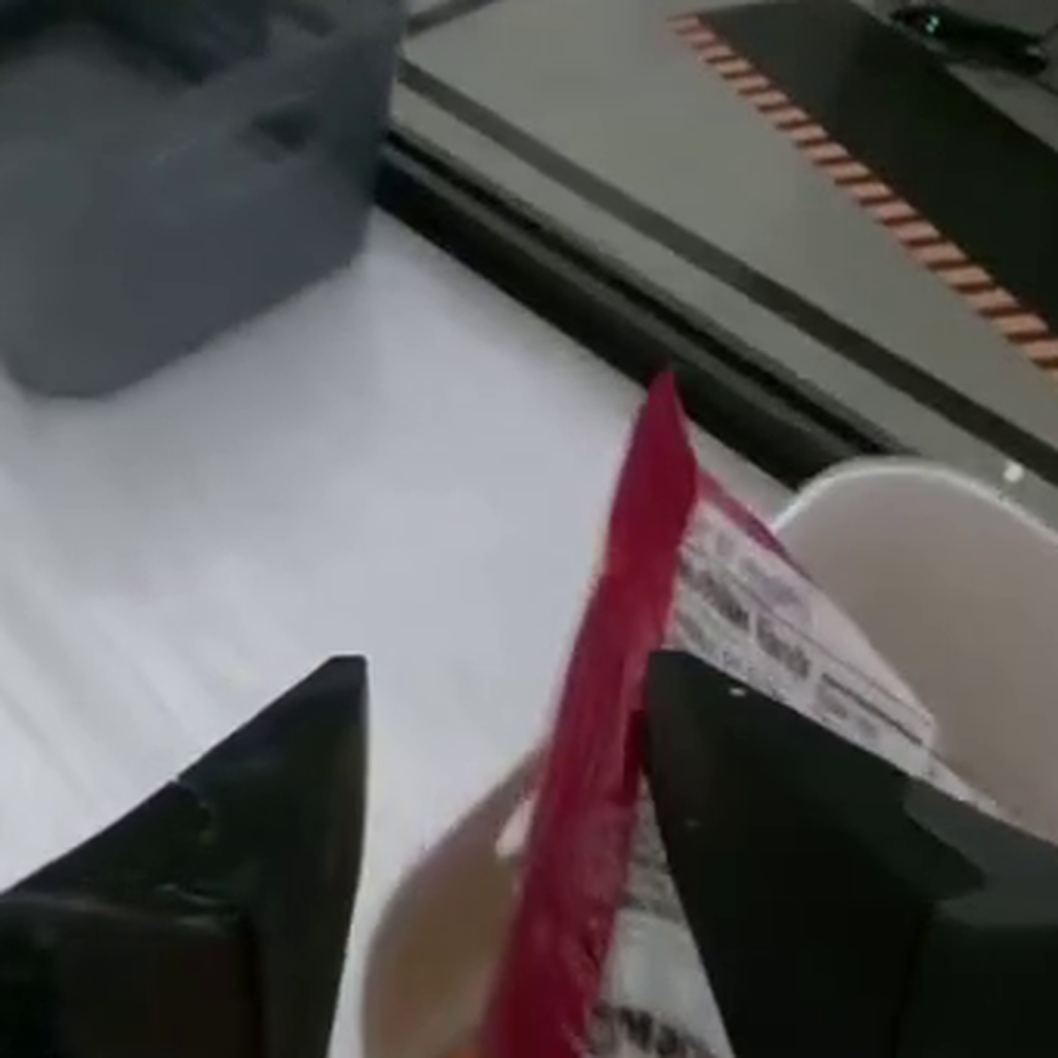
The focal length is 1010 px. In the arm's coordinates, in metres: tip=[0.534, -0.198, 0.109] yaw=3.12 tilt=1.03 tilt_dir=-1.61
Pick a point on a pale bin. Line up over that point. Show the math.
Pale bin: at (1050, 687)
Spot straight below the gripper: (480, 786)
Gap right in the picture ≈ 0.108 m
Gap up in the picture ≈ 0.035 m
Picture right, in the arm's axes = (cos(yaw), sin(yaw)) = (cos(3.12), sin(3.12)) = (-1.000, 0.022)
Picture up, in the arm's axes = (-sin(yaw), cos(yaw)) = (-0.022, -1.000)
Move = gap right × picture right + gap up × picture up = 0.108 × (-1.000, 0.022) + 0.035 × (-0.022, -1.000) = (-0.109, -0.033) m
Goal = tip + move = (0.534, -0.198) + (-0.109, -0.033) = (0.425, -0.231) m
Distance to move = √((-0.109)² + (-0.033)²) = 0.114 m
Lined up before the move (within 0.02 m)? 0.114 ≥ 0.02, so no
